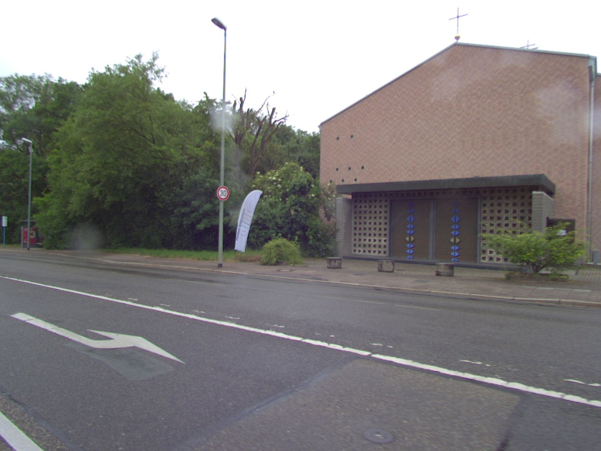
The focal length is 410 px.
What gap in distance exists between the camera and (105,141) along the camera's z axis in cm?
2551

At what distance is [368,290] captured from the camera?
452 inches

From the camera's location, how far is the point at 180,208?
83.7 ft

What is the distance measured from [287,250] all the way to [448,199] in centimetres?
835

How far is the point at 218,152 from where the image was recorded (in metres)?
27.7

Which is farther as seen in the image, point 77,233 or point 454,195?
point 77,233

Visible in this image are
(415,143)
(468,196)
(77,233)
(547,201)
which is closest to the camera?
(547,201)

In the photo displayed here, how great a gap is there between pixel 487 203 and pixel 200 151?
56.0 feet

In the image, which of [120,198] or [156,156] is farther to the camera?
[120,198]

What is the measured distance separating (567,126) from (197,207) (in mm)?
20289

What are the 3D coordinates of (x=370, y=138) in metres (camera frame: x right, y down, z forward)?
(4.46, -5.48, 26.72)

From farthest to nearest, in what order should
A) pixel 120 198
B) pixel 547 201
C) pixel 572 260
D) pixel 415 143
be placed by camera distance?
pixel 120 198, pixel 415 143, pixel 547 201, pixel 572 260

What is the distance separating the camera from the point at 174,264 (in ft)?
64.7

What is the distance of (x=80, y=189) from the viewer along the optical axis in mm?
29043

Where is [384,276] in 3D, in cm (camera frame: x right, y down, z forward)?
(287, 171, 1423)

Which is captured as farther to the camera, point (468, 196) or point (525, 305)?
point (468, 196)

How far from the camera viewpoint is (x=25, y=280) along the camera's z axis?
12009mm

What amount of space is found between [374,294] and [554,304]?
3.93 metres

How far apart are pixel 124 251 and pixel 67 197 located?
406 inches

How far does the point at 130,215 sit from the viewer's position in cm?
3010

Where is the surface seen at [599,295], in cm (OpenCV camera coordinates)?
(707, 162, 1010)

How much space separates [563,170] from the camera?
20725 mm

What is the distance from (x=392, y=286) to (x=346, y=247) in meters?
10.4
